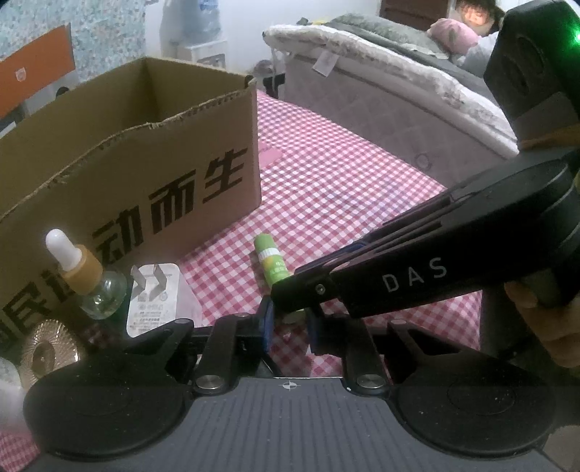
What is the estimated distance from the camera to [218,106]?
128 millimetres

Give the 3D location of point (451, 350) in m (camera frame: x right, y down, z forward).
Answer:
(0.049, 0.034, 0.068)

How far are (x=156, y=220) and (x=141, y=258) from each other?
2.8 cm

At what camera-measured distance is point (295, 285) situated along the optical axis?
12.1cm

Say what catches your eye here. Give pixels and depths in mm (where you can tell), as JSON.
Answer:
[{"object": "bed", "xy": [363, 94], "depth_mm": 504}, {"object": "white plug adapter", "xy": [152, 301], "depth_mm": 116}, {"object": "green tube", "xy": [270, 263], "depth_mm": 164}, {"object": "gold-lidded jar", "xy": [47, 349]}, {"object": "dropper bottle", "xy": [91, 287], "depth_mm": 99}]

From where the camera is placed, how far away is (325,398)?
0.055m

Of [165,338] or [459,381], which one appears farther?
[165,338]

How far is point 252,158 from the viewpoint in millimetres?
175

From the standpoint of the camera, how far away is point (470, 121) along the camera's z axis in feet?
1.133

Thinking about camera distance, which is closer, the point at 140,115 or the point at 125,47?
the point at 140,115

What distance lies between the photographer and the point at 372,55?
16.46 inches

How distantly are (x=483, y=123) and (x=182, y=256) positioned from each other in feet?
1.516

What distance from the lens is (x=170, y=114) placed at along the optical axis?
0.252 metres

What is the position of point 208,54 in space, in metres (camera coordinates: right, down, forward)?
(-0.476, -1.062, 1.255)

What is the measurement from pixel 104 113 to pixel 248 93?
0.699ft

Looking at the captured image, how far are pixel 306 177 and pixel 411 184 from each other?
4.11 inches

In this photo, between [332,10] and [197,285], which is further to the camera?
[332,10]

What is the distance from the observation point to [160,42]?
1.173 m
